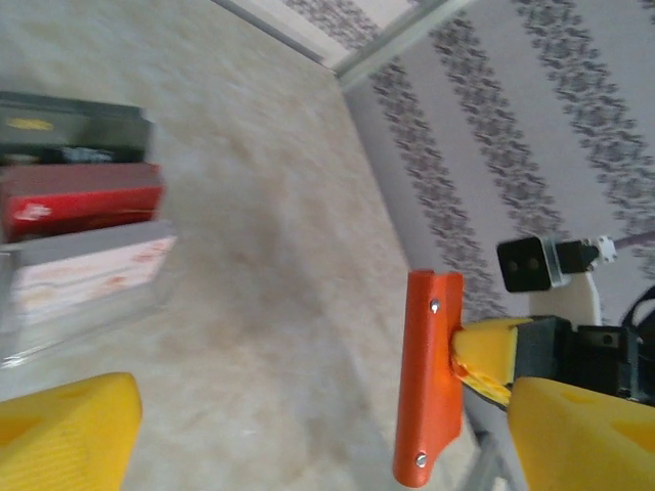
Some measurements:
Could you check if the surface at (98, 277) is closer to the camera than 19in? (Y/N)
Y
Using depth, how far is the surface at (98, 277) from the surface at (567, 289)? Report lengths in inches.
12.0in
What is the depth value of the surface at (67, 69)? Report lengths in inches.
12.0in
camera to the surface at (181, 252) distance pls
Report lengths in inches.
12.9in
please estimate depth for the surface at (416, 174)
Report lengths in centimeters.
75.7cm
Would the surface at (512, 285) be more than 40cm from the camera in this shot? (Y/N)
N
